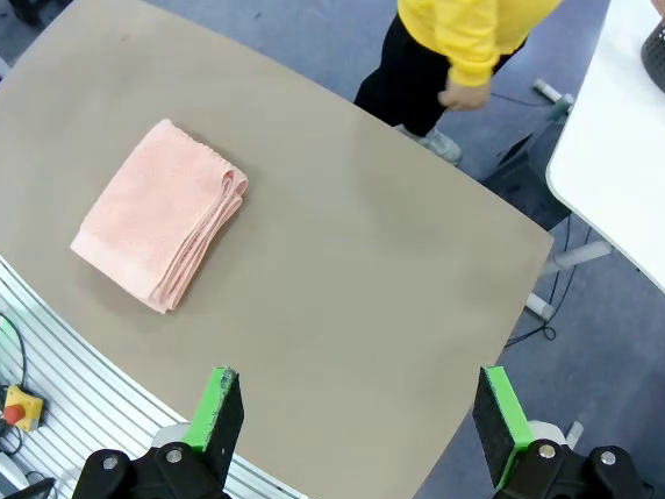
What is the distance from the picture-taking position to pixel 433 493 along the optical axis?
1.437 metres

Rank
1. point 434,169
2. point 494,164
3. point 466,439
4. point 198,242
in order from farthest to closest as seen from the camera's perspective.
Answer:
point 494,164, point 466,439, point 434,169, point 198,242

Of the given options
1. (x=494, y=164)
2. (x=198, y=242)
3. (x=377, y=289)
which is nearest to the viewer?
(x=198, y=242)

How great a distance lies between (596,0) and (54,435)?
11.073ft

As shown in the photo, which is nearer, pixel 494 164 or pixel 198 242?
pixel 198 242

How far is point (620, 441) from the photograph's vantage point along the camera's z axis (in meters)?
1.462

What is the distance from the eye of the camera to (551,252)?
65.37 inches

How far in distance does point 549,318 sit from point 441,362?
1.170 metres

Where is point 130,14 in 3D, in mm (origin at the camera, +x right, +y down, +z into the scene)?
(-445, -521, 754)

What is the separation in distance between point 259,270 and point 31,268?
436 mm

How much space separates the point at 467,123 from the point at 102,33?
4.849 ft

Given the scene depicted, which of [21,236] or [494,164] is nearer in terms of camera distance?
[21,236]

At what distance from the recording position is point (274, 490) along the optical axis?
709 millimetres

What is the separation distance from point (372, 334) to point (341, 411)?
130 millimetres

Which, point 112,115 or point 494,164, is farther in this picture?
point 494,164

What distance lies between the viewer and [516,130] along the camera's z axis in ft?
5.726

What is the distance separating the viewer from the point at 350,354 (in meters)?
0.638

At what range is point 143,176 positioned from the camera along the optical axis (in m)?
0.616

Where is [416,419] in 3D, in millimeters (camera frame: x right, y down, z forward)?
(133, 268, 621)

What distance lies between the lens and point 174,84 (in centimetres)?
71.9

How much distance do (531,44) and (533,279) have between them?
178.3 centimetres

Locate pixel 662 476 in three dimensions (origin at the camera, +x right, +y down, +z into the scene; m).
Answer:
(1.664, 1.127, 1.418)

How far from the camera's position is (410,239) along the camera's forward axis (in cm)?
68.1
